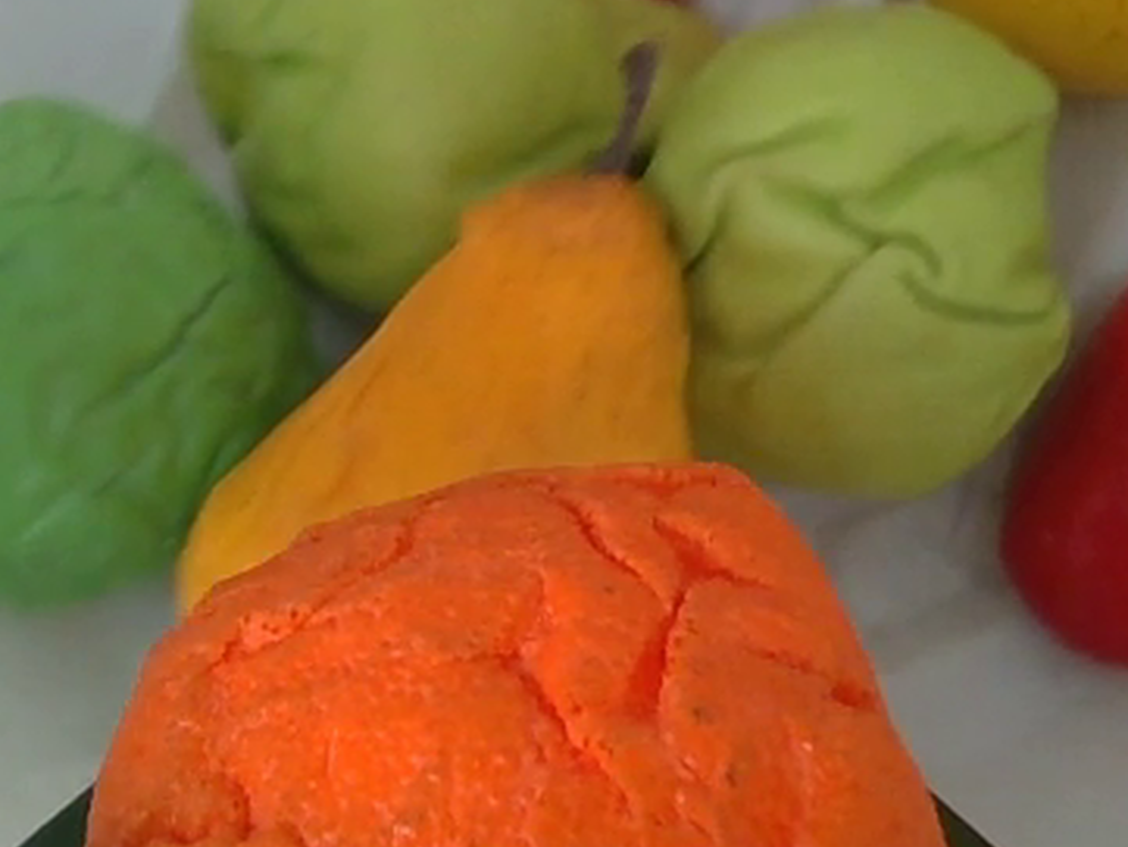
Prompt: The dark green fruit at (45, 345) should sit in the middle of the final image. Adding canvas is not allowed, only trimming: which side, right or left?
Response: right

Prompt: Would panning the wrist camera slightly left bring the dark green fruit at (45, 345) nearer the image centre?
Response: yes

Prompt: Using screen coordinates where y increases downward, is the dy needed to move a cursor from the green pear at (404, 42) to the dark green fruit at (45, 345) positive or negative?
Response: positive

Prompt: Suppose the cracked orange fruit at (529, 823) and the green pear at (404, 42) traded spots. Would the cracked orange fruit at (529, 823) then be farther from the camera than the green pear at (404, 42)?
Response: yes

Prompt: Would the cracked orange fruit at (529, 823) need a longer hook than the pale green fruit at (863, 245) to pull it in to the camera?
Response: no

